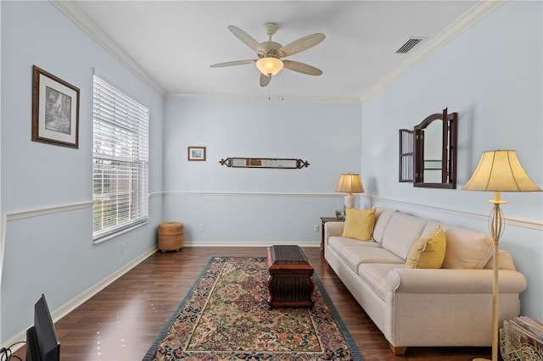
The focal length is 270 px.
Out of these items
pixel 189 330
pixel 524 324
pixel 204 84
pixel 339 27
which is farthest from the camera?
pixel 204 84

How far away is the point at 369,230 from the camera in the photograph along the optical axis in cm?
361

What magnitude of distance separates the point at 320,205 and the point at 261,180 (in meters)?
1.21

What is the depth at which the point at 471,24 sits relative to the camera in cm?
248

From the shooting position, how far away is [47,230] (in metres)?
2.25

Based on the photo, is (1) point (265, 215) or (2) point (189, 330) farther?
(1) point (265, 215)

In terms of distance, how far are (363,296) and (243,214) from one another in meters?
2.91

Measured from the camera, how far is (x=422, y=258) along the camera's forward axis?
212 cm

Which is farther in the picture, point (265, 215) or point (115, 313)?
point (265, 215)

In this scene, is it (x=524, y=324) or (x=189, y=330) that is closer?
(x=524, y=324)

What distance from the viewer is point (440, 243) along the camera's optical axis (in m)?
2.15

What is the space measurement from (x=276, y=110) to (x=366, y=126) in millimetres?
1688

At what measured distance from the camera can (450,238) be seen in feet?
7.54

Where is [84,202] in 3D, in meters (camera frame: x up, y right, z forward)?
(-0.22, -1.91, 2.72)

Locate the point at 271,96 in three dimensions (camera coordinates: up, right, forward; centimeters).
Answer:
(156, -1, 492)

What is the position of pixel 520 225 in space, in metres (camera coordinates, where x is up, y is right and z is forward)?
(-0.34, 1.88, 2.02)

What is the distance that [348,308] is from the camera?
2.69 meters

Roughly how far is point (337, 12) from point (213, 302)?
10.1ft

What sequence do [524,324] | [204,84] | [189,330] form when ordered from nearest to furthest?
[524,324] → [189,330] → [204,84]

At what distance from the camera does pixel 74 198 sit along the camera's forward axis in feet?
8.45

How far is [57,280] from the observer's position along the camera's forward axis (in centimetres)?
237

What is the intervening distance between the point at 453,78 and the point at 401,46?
71 centimetres

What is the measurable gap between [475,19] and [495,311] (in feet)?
8.05
